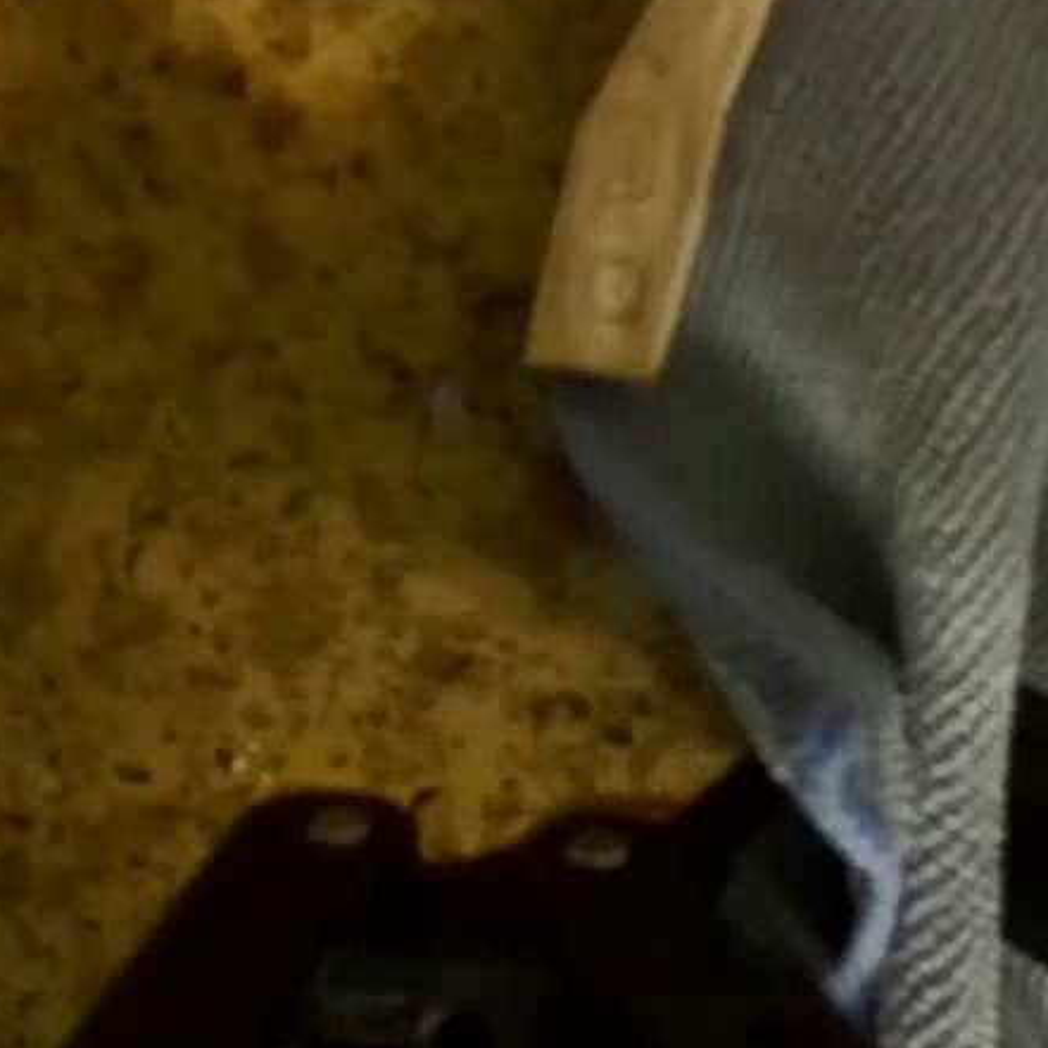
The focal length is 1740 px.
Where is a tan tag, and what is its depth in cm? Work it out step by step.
Position in the image: (630, 212)
Edge pixels: (603, 88), (722, 127)
Size in pixels = sqrt((722 - 603)^2 + (127 - 88)^2) = 125 px
Physical size ≈ 1.1 cm
Depth = focal length * physical size / size in pixels = 1740 * 1.1 / 125 = 15.3 cm
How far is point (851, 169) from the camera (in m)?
0.156
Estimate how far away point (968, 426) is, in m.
0.156
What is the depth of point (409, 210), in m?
0.161
